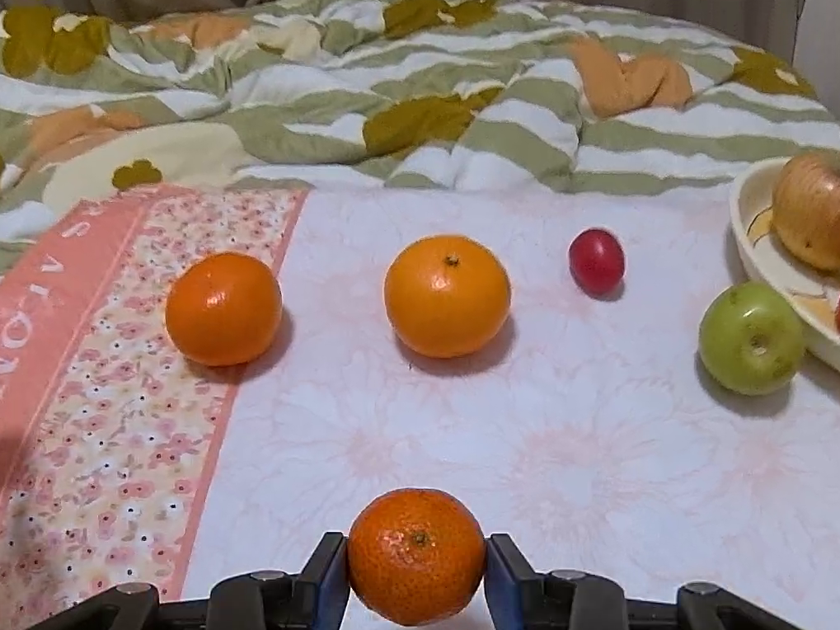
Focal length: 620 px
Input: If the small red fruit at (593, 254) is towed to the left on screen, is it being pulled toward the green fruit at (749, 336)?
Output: no
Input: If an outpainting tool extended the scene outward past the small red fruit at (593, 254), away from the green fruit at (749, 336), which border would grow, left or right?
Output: left
